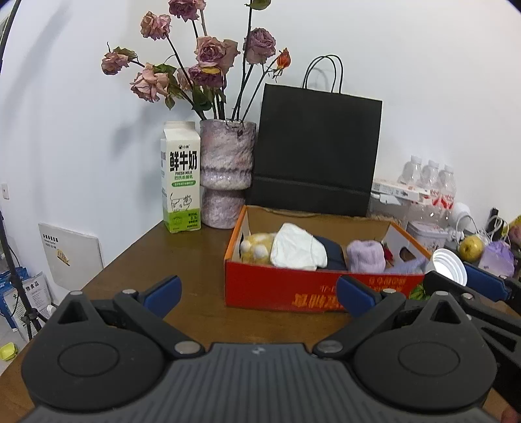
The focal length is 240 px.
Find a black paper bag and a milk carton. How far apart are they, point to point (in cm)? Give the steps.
Black paper bag: pixel (316, 153), depth ≈ 48.1 cm
Milk carton: pixel (180, 182), depth ≈ 48.0 cm
Gap in the image plane ≈ 28.6 cm
Depth gap = 48.1 - 48.0 = 0.1 cm
Total distance = √(gap in the image plane² + depth gap²) = √(28.6² + 0.1²) = 28.6 cm
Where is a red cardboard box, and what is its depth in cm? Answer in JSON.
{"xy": [286, 286], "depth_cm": 28.7}
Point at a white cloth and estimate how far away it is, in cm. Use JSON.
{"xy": [298, 249], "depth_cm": 32.7}
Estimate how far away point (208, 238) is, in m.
0.504
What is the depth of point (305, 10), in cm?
45.8
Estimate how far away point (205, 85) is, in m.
0.394
